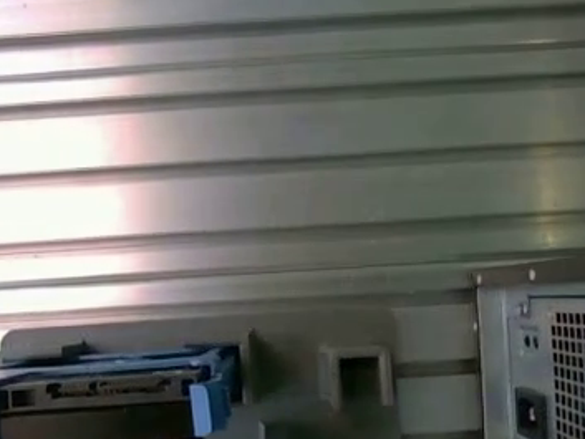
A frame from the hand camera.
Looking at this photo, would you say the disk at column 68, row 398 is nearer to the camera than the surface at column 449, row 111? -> yes
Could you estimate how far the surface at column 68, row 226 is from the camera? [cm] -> around 36.7 cm
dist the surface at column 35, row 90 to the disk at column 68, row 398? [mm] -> around 227 mm
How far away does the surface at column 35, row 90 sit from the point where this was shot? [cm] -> around 37.5 cm
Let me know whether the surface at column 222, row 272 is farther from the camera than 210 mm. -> yes
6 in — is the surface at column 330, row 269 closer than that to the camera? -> no
